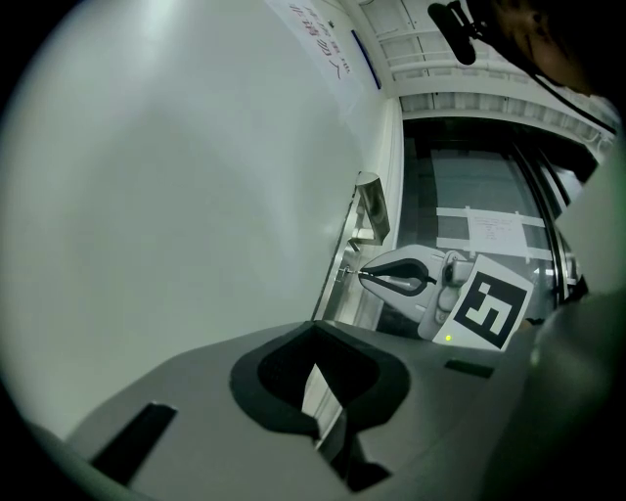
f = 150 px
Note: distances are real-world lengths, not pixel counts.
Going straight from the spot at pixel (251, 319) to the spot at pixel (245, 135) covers 155 mm.
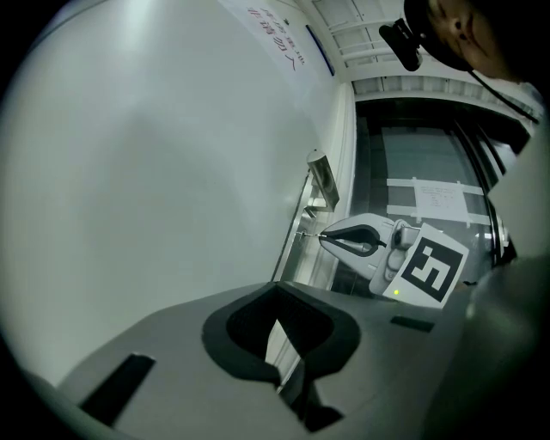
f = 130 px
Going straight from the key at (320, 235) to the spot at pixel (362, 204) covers 463 mm.
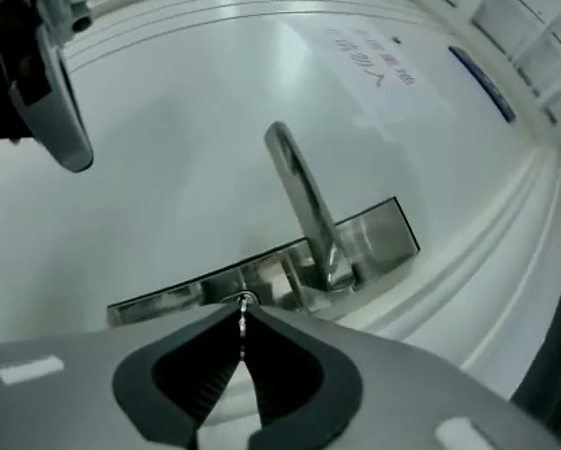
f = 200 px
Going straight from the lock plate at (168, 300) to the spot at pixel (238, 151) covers 171 mm.
